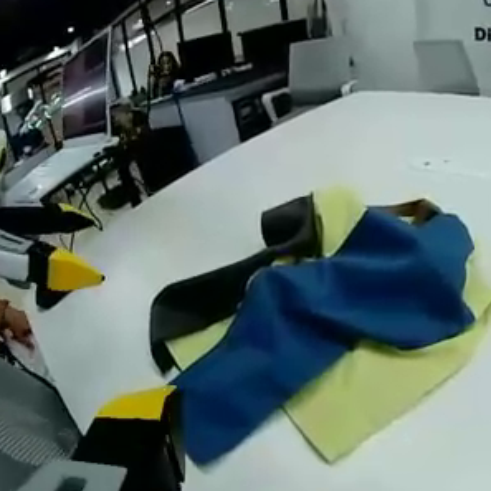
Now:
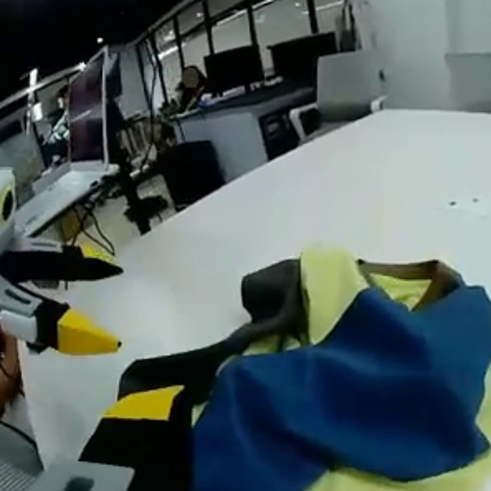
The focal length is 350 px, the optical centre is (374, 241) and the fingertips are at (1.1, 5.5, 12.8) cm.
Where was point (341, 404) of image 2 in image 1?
[357, 293]
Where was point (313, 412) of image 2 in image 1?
[334, 301]
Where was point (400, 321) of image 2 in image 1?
[400, 229]
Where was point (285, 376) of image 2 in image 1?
[308, 276]
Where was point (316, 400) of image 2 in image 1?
[336, 292]
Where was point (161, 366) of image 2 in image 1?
[191, 287]
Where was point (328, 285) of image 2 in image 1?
[337, 211]
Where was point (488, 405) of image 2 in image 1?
[469, 288]
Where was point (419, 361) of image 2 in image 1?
[416, 256]
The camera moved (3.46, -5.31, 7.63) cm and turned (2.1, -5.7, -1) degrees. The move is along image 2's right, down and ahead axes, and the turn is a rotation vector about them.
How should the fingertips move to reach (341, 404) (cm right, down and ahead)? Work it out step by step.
Same point in image 1: (357, 293)
Lens distortion: too large to triangulate
Depth by eye ≈ 21.4 cm
Right of the camera ≈ -2.2 cm
Down from the camera ≈ 10.9 cm
Offset = (right, down, depth) - fingertips = (-2.2, 10.9, 21.4) - (1.1, 5.5, 12.8) = (-3.3, 5.4, 8.6) cm
Is that point where the fingertips would close? no
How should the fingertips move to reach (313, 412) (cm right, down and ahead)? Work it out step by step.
Same point in image 1: (334, 301)
Lens distortion: too large to triangulate
Depth by eye ≈ 20.9 cm
Right of the camera ≈ -4.1 cm
Down from the camera ≈ 11.3 cm
Offset = (right, down, depth) - fingertips = (-4.1, 11.3, 20.9) - (1.1, 5.5, 12.8) = (-5.2, 5.8, 8.1) cm
Is that point where the fingertips would close? no
